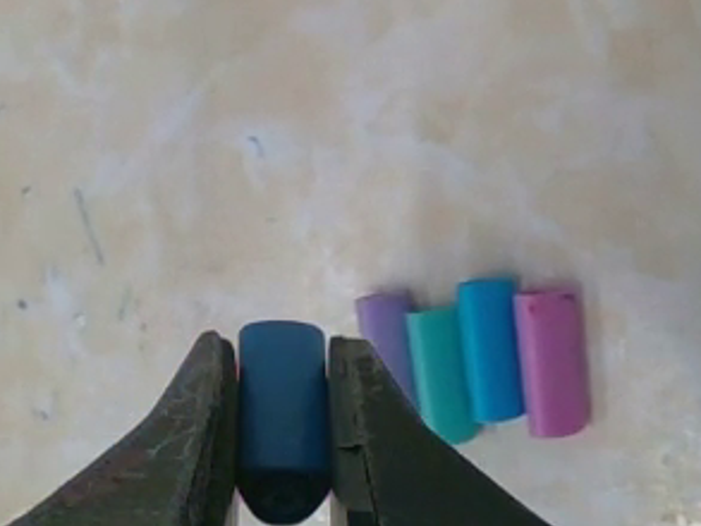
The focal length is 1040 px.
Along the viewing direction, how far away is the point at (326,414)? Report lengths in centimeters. 13.6
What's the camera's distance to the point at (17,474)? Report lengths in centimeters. 32.5
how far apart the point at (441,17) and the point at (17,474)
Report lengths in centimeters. 19.7
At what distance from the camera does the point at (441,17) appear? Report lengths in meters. 0.233
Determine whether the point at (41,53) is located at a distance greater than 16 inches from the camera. No.
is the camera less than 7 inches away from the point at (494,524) Yes.
